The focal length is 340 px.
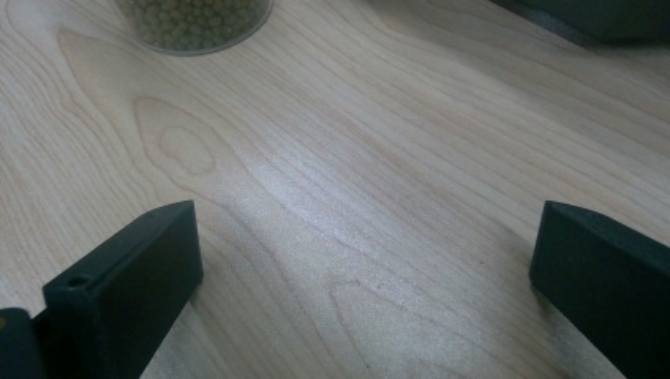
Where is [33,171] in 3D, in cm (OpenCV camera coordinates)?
(-8.4, -0.5, 9.5)

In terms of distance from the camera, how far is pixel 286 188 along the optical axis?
9.3 centimetres

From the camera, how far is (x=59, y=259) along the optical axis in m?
0.084

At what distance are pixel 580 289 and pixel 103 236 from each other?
0.107 metres

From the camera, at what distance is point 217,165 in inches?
3.78

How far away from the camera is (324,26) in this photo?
123mm

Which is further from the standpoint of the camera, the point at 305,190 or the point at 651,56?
the point at 651,56

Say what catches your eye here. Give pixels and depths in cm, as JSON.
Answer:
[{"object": "bean jar", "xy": [195, 21], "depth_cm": 10.7}]

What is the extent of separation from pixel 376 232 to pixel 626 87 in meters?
0.097

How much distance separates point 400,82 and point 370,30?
2.6 cm

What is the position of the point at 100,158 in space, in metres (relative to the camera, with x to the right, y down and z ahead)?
(-0.067, -0.009, 0.097)

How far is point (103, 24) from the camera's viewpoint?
12.4 cm

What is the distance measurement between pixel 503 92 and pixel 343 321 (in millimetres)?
85

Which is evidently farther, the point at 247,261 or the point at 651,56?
the point at 651,56

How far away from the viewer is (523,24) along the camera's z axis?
0.405 ft

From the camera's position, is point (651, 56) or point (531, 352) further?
point (651, 56)

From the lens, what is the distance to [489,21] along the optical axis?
0.407ft

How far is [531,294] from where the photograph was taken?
80 millimetres
